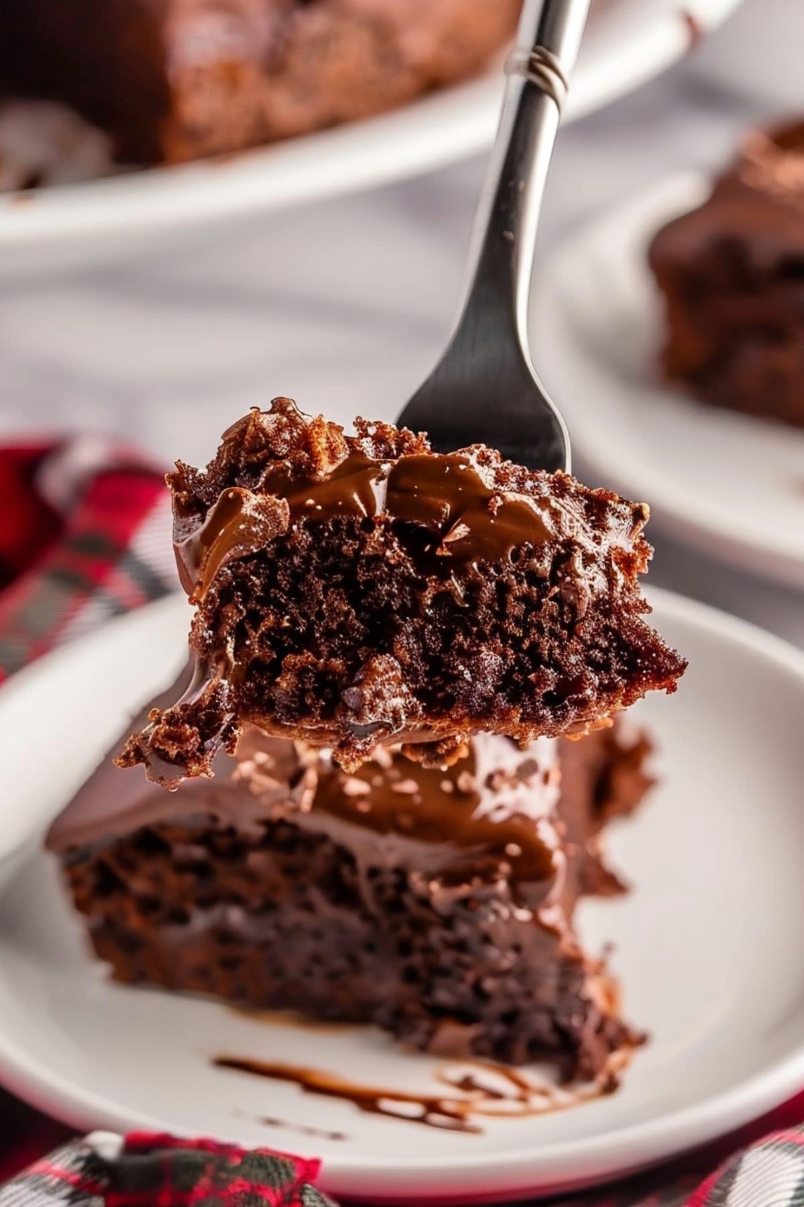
Q1. Say the depth of the chocolate cake slice seen at (x=372, y=890).
A1. 42.5 centimetres

